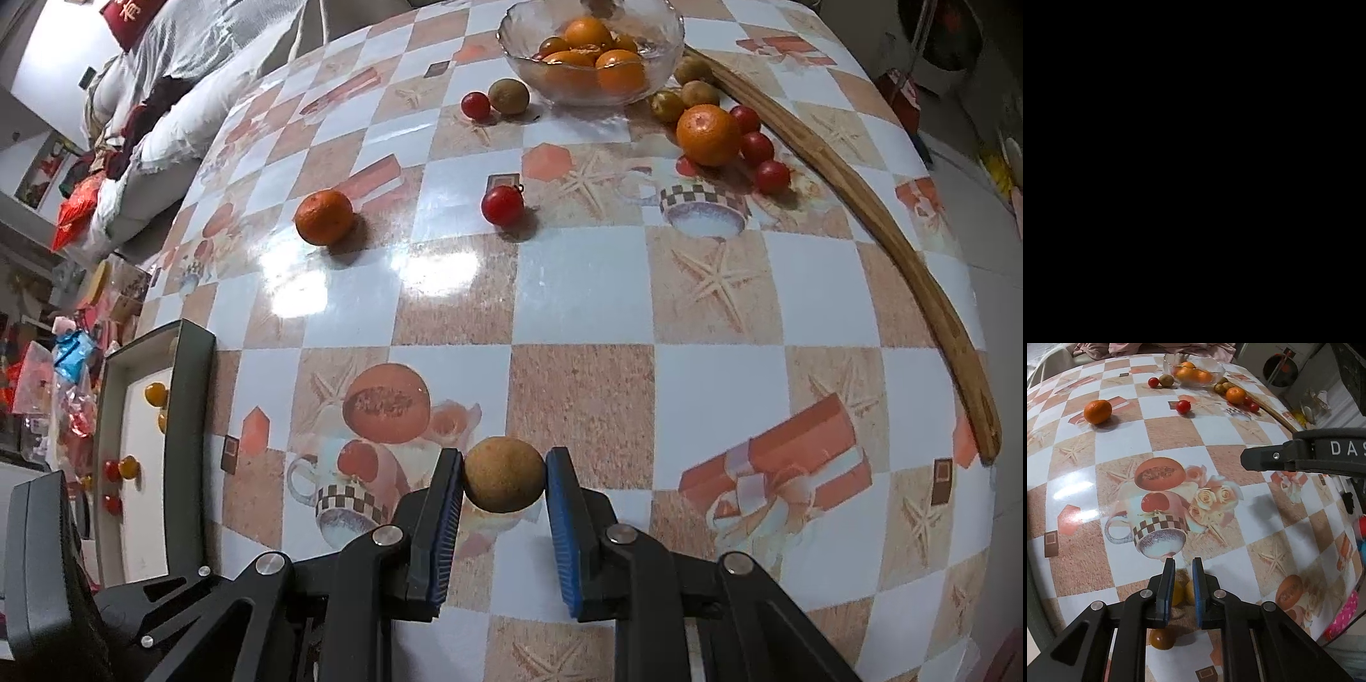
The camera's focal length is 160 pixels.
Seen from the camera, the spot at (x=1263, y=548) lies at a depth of 16.3 centimetres.
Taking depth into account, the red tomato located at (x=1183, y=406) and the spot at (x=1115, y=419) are 9.6 centimetres apart.
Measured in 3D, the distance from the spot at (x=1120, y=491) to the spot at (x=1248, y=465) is 11.9 centimetres.
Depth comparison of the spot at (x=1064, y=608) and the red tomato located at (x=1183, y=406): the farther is the red tomato located at (x=1183, y=406).
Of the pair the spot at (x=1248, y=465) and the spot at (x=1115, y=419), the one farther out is the spot at (x=1115, y=419).
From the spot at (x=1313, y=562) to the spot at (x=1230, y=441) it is 20.8 centimetres.
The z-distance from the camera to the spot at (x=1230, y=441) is 20.4 centimetres.
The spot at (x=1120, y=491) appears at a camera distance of 14.2 centimetres.
